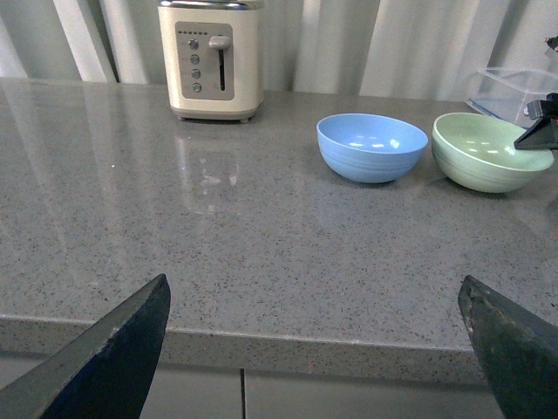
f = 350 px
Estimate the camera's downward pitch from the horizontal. 32°.
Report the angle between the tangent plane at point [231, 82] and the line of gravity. 0°.
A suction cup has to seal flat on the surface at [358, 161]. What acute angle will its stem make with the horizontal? 17°.
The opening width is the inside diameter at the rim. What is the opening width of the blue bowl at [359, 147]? 12.5cm.
